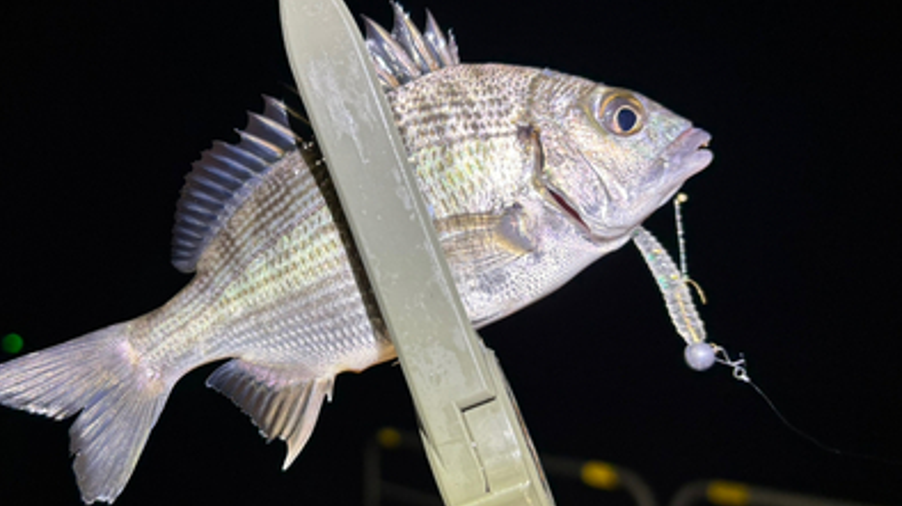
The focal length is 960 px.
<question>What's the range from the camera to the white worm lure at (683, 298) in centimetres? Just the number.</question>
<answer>18.4</answer>
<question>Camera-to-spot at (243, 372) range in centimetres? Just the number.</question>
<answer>20.4</answer>
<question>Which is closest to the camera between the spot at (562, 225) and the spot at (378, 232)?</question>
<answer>spot at (378, 232)</answer>
